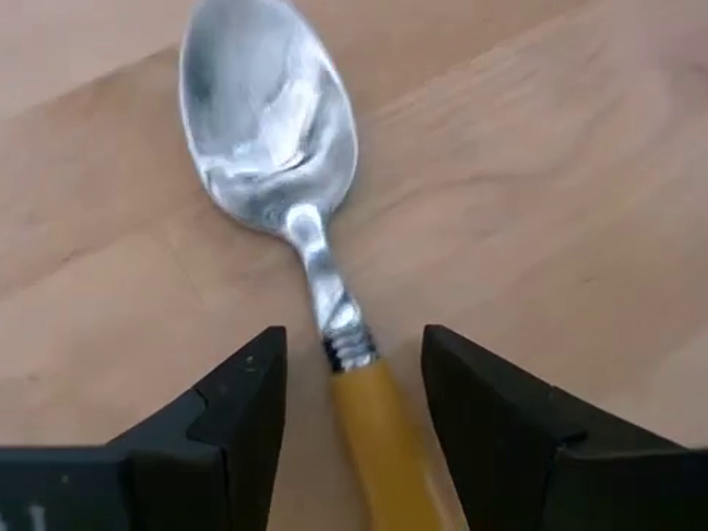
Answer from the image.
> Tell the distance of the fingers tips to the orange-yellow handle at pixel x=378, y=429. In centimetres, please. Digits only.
1.8
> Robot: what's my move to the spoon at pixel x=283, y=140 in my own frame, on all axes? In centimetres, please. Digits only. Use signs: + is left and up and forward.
(+1.7, +4.5, +2.5)
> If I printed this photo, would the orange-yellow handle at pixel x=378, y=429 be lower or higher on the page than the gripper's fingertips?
lower
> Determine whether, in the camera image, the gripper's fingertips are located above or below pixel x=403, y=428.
above
